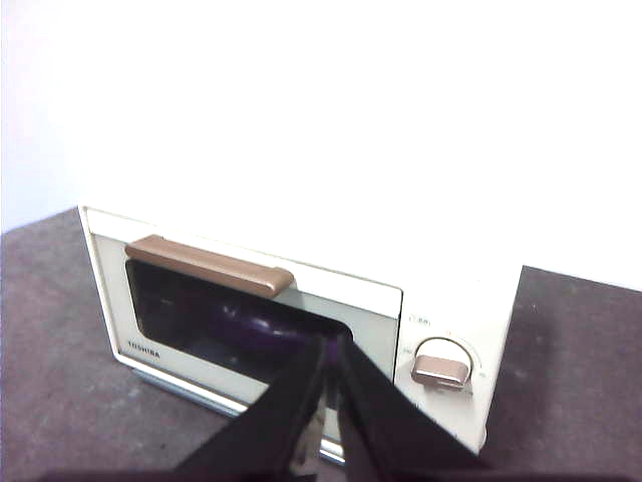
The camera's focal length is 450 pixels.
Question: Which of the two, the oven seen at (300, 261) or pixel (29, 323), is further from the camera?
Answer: Pixel (29, 323)

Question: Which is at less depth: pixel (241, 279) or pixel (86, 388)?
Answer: Pixel (241, 279)

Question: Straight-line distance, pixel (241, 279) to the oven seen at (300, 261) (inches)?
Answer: 1.7 in

